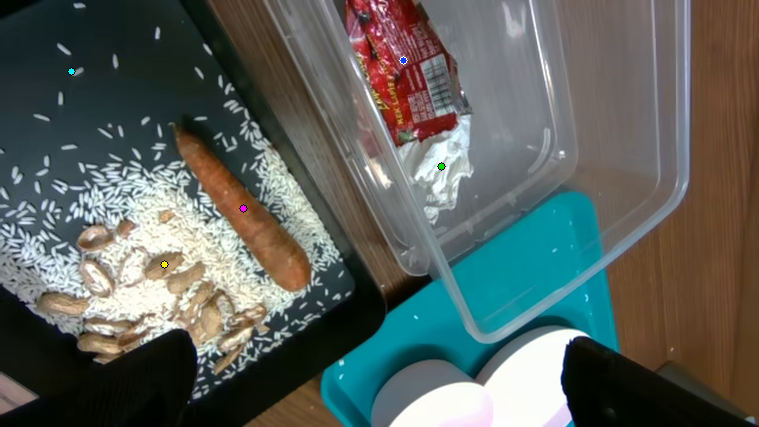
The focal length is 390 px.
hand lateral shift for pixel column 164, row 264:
13.5 centimeters left
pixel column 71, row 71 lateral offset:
15.8 centimeters left
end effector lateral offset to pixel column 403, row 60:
1.4 centimeters right
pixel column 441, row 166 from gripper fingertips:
17.4 centimeters
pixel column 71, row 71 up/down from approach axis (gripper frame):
5.2 centimeters up
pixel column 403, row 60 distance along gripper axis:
16.6 centimeters
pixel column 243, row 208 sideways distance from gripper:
8.4 centimeters left
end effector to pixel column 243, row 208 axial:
14.4 centimeters
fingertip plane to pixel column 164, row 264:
13.0 centimeters
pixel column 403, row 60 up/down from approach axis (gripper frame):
5.4 centimeters up
